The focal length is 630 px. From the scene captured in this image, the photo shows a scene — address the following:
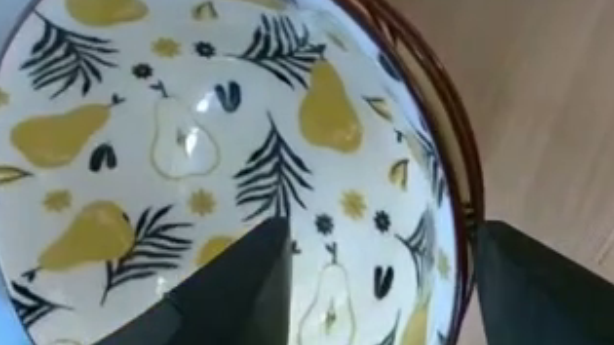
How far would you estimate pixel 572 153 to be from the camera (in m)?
0.185

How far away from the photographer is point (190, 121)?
169mm

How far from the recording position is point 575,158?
18.5 centimetres

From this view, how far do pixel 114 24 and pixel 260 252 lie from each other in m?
0.085

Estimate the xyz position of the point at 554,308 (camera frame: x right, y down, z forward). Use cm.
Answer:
(3.0, 1.7, 7.6)

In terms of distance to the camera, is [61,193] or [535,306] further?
[61,193]

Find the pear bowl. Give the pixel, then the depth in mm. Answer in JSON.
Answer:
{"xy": [205, 158], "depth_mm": 171}

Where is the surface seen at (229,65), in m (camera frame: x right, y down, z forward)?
(-0.019, -0.027, 0.158)

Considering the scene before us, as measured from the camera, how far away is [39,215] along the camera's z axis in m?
0.163

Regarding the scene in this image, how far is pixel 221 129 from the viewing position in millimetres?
168

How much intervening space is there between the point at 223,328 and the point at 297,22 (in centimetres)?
9.0

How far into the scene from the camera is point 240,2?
0.141 m

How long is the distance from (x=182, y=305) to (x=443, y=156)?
0.192 ft

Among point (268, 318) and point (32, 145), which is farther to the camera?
point (32, 145)

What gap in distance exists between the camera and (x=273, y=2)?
0.138 meters

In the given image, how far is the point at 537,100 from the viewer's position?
186mm

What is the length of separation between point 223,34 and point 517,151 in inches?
3.82
